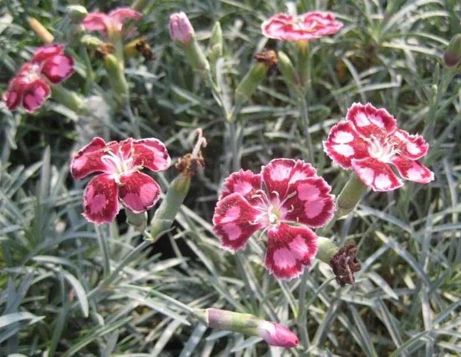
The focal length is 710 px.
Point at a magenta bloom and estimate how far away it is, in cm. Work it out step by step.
Pixel: (276, 213)
Opposite edges: (216, 206), (329, 218)
Size in pixels = sqrt((329 - 216)**2 + (218 - 206)**2) = 114 px
True size ~ 2.9 cm
Distance from the camera = focal length * true size / size in pixels = 710 * 2.9 / 114 = 18.1 cm
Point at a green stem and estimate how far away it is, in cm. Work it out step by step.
Pixel: (306, 126)
Opposite edges: (299, 91), (313, 165)
Size in pixels = sqrt((313 - 299)**2 + (165 - 91)**2) = 75 px
True size ~ 2.5 cm
Distance from the camera = focal length * true size / size in pixels = 710 * 2.5 / 75 = 23.7 cm
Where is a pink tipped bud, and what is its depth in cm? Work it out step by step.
Pixel: (250, 327)
Opposite edges: (200, 313), (298, 341)
Size in pixels = sqrt((298 - 200)**2 + (341 - 313)**2) = 102 px
True size ~ 2.8 cm
Distance from the camera = focal length * true size / size in pixels = 710 * 2.8 / 102 = 19.5 cm
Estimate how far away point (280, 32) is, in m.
0.229
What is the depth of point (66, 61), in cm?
23.8
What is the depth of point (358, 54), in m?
0.307
